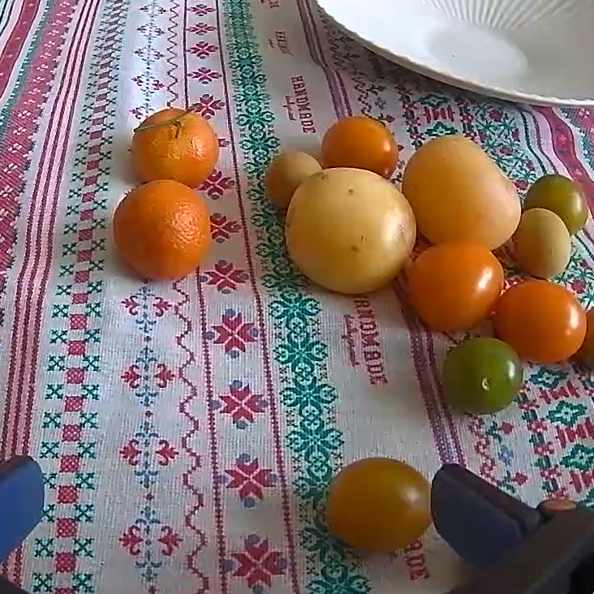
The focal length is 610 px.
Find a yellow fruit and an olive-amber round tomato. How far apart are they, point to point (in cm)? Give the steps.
Yellow fruit: pixel (352, 230), depth ≈ 21.1 cm
Olive-amber round tomato: pixel (379, 501), depth ≈ 16.3 cm
Offset across the image ≈ 8.4 cm
Depth offset = 21.1 − 16.3 = 4.8 cm
Straight-line distance = √(offset across the image² + depth offset²) = √(8.4² + 4.8²) = 9.7 cm
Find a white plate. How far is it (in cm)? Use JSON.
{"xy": [488, 22], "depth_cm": 34.5}
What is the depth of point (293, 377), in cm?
21.4
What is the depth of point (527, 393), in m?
0.203
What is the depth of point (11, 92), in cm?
31.8
